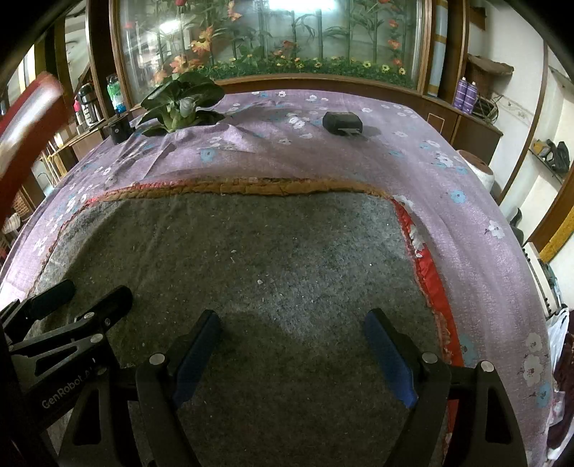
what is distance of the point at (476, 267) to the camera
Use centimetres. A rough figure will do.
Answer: about 14 cm
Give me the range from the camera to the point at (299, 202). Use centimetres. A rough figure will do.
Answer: about 17 cm
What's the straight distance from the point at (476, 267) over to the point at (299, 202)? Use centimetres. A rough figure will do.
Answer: about 16 cm
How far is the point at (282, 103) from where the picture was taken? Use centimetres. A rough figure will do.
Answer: about 39 cm
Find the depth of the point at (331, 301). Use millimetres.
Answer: about 124 mm
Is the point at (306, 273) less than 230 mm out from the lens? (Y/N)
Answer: Y
